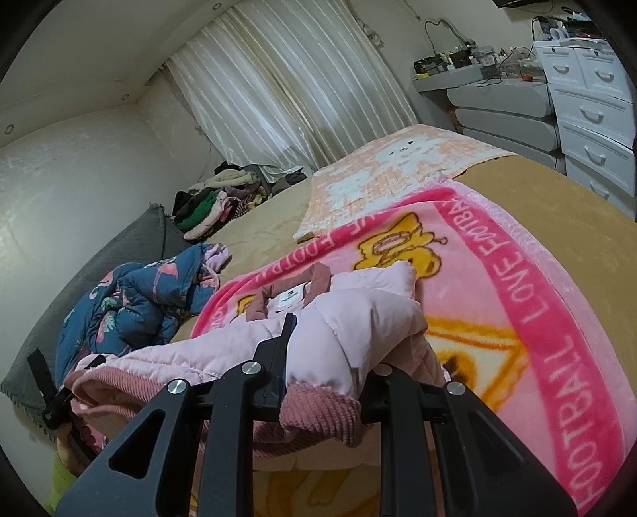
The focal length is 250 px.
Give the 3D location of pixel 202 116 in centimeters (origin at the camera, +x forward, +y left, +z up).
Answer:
(222.2, 130.6, 166.4)

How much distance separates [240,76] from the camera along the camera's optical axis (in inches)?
78.08

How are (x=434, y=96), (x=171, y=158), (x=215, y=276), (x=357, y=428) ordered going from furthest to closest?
(x=171, y=158)
(x=434, y=96)
(x=215, y=276)
(x=357, y=428)

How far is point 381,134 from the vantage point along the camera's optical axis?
2.351 metres

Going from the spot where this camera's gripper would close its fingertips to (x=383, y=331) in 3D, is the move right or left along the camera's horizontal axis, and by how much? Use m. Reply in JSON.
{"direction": "right", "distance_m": 0.025}

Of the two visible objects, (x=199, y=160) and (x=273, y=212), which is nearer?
(x=273, y=212)

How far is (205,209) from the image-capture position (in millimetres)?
2024

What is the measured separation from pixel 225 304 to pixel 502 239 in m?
0.776

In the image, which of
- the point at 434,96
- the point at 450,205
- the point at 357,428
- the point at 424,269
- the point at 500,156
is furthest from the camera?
the point at 434,96

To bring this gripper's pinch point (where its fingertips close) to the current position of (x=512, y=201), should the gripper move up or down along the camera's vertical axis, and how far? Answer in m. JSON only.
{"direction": "up", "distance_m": 0.164}

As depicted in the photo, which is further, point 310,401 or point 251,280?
point 251,280

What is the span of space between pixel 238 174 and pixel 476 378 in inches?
101.75

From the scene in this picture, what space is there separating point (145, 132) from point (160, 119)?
0.270m

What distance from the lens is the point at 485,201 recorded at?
0.430 metres

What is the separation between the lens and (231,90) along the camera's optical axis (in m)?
2.080

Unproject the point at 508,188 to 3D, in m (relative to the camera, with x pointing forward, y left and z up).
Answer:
(0.423, -0.450, 0.171)

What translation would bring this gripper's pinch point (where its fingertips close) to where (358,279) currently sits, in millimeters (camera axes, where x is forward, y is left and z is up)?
(326, -77, 1)

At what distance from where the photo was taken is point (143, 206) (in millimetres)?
1976

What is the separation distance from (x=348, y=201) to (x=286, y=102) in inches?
78.35

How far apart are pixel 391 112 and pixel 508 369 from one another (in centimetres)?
269.5

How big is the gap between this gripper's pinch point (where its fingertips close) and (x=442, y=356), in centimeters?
23.7

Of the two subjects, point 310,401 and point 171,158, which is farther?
point 171,158

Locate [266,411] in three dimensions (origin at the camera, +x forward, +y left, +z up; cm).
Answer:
(6.6, 1.6, -4.8)

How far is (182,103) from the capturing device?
87.18 inches

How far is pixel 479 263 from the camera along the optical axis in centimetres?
34.1

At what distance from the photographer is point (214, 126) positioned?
2.302m

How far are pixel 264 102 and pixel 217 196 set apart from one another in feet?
3.766
